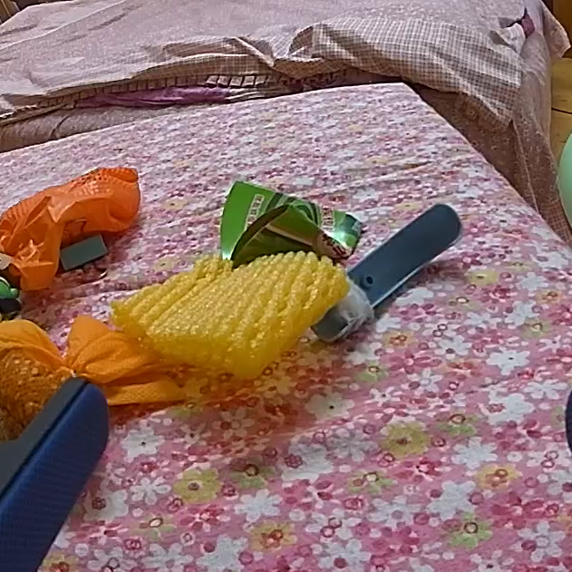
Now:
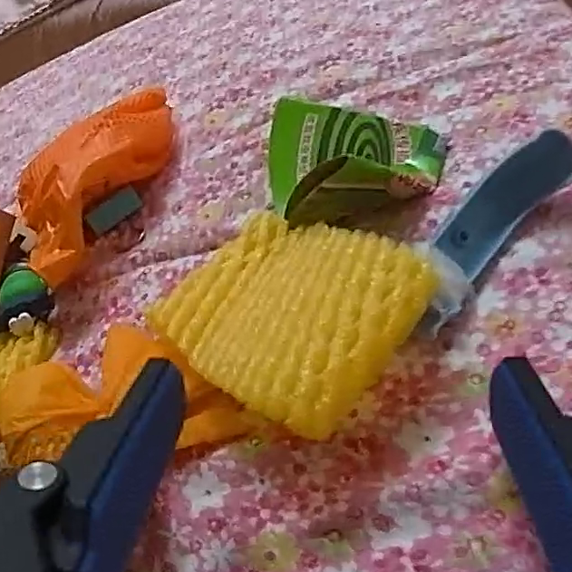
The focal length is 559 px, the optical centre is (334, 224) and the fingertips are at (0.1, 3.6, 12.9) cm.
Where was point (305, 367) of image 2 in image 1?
[245, 318]
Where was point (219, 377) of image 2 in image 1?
[173, 337]
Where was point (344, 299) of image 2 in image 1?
[278, 282]
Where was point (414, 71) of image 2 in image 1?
[343, 182]
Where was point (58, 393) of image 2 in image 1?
[33, 337]
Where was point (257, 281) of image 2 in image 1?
[206, 288]
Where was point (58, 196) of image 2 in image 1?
[46, 218]
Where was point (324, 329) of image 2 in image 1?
[257, 300]
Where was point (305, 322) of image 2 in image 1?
[246, 295]
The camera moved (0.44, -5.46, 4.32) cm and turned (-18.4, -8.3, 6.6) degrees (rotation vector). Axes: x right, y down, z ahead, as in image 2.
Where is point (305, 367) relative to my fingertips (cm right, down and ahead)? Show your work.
Same point in image 1: (245, 318)
Lens distortion: small
With the camera's turn undone = (245, 318) rotated by (18.4, 8.3, -6.6) degrees = (328, 142)
Shift in y = 142 - 367 = -225 px
Pixels from centre = 142 - 224 = -82 px
Depth = (focal length * move down - pixels from centre * move ahead) / shift = (559 * (-5.46) - (-82) * 4.32) / (-225) = (-3052.14 - (-354.24)) / (-225) = -2697.9 / (-225) = 12.0 cm
Right of the camera = (x - centre x) * depth / focal length = (305 - 334) * 12.0 / 559 = -0.6 cm
Down from the camera = (y - centre y) * depth / focal length = (367 - 224) * 12.0 / 559 = 3.1 cm
From the fingertips = (right, down, depth) - fingertips = (-0.6, 3.1, 12.0) - (0.1, 3.6, 12.9) = (-0.7, -0.5, -0.9) cm
Would the fingertips close on that exact spot? yes
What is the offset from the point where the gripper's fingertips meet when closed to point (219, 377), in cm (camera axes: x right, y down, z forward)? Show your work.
Same point in image 1: (173, 337)
Lens distortion: small
With the camera's turn undone = (173, 337) rotated by (18.4, 8.3, -6.6) degrees = (263, 167)
Shift in y = 167 - 377 = -210 px
Pixels from centre = 167 - 224 = -57 px
Depth = (focal length * move down - pixels from centre * move ahead) / shift = (559 * (-5.46) - (-57) * 4.32) / (-210) = (-3052.14 - (-246.24)) / (-210) = -2805.9 / (-210) = 13.4 cm
Right of the camera ~ -2.8 cm
Down from the camera ~ 3.8 cm
From the fingertips = (right, down, depth) - fingertips = (-2.8, 3.8, 13.4) - (0.1, 3.6, 12.9) = (-2.9, 0.2, 0.5) cm
Would the fingertips close on that exact spot? maybe
